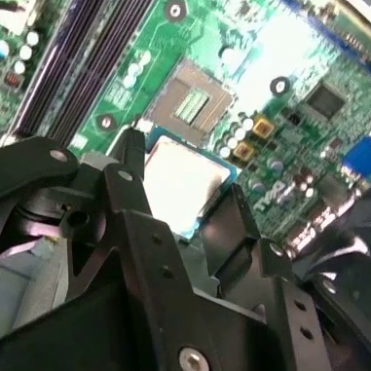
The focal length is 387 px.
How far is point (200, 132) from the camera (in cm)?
24.0
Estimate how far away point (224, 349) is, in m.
0.077
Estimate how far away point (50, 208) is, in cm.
10.5
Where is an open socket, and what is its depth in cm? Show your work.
Location: (191, 97)
Edges: (165, 86), (216, 123)
Size in pixels = √((216 − 165)² + (123 − 86)²) = 63 px
Actual size ≈ 3.9 cm
Distance = focal length × actual size ÷ size in pixels = 387 × 3.9 ÷ 63 = 24.0 cm
